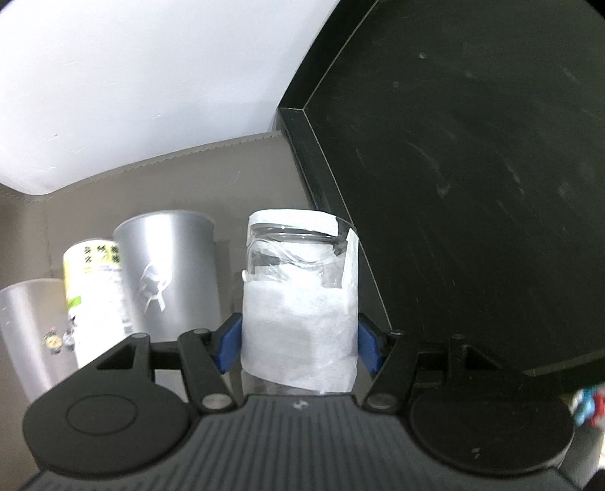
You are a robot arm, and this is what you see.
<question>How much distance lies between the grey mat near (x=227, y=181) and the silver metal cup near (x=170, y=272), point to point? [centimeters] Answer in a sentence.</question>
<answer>From the grey mat near (x=227, y=181) to the silver metal cup near (x=170, y=272) it is 13.8 cm.</answer>
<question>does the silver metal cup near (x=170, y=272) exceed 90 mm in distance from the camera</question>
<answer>yep</answer>
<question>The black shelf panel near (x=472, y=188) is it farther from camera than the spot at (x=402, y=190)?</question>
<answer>nope</answer>
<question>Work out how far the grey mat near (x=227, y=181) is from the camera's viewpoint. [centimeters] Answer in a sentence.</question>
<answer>The camera is separated from the grey mat near (x=227, y=181) by 28.0 cm.</answer>
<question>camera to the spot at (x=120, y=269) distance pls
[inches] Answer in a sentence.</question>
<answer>From where the picture was taken, the spot at (x=120, y=269) is about 7.4 in away.</answer>
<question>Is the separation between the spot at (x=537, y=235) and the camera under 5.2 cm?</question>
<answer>nope</answer>
